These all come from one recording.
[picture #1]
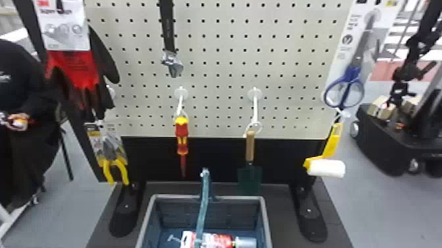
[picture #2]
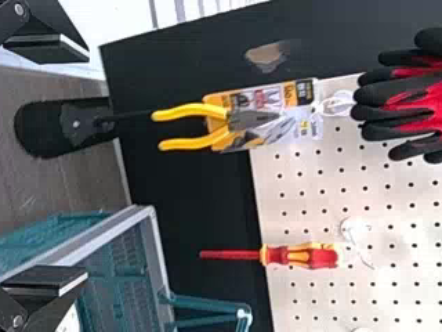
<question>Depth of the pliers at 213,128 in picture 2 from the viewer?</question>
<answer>~37.3 centimetres</answer>
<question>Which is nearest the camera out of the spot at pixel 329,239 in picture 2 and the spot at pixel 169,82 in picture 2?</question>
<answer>The spot at pixel 329,239 in picture 2</answer>
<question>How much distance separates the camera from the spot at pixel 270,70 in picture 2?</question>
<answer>~46.7 centimetres</answer>
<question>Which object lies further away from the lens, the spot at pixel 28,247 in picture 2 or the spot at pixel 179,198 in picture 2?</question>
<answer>The spot at pixel 179,198 in picture 2</answer>
